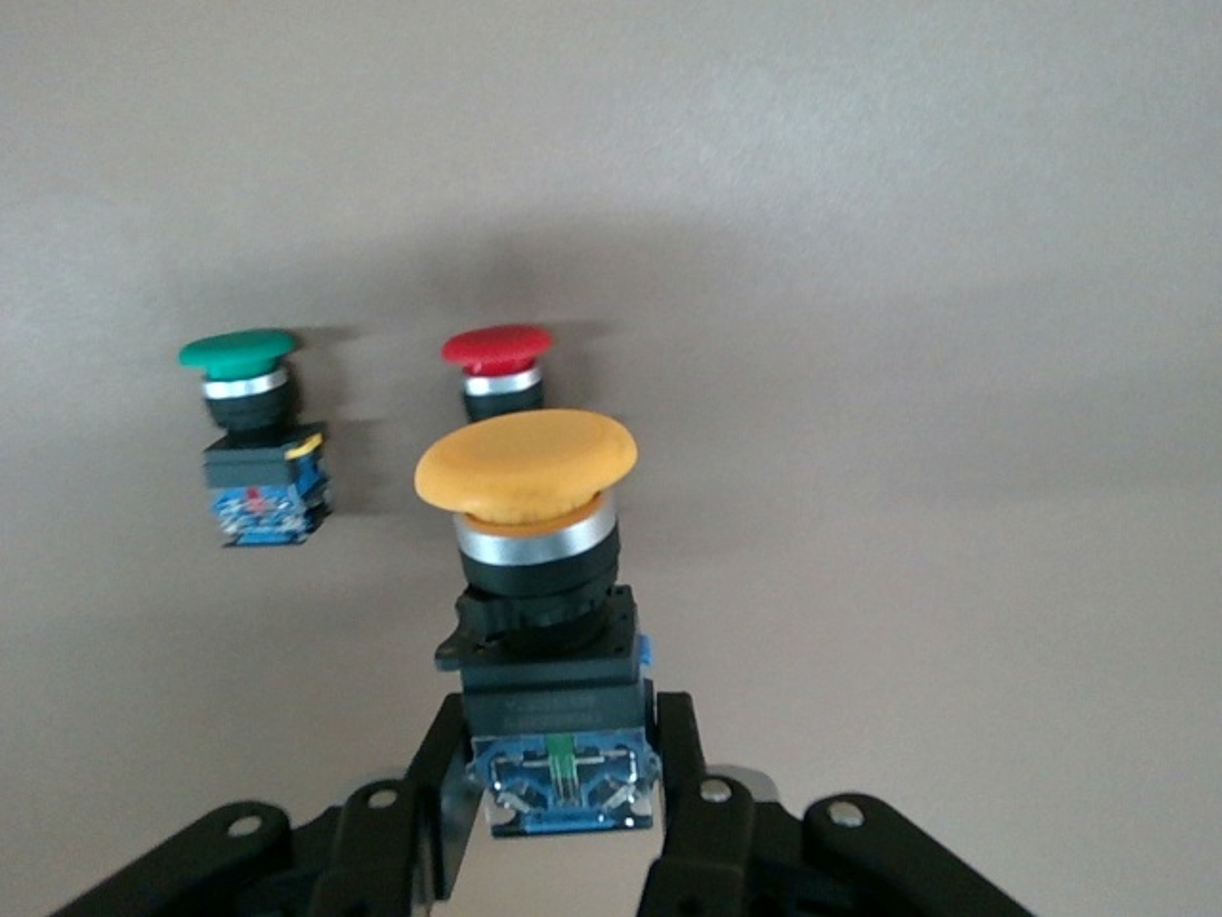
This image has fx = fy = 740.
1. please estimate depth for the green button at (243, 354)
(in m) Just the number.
0.257
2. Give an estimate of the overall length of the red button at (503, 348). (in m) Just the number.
0.036
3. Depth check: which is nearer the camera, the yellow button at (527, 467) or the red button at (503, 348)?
yellow button
